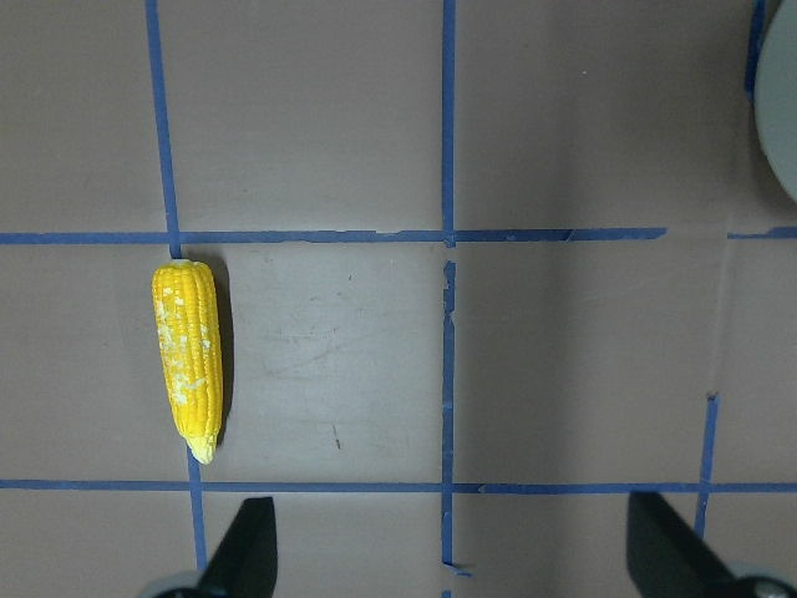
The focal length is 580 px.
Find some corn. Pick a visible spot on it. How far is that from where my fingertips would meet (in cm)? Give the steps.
Where the fingertips would meet: pixel (446, 508), depth ≈ 16.0 cm
Corn: pixel (183, 293), depth ≈ 45.7 cm
Forward = object depth − fingertip depth = 45.7 − 16.0 = 29.7 cm
Right of the fingertips ≈ -18.5 cm
Down from the fingertips ≈ -6.4 cm
Distance = √(forward² + right² + down²) = √(29.7² + (-18.5)² + (-6.4)²) = 35.6 cm
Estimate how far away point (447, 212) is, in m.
0.487
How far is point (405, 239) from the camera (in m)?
0.493
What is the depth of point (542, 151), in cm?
47.4
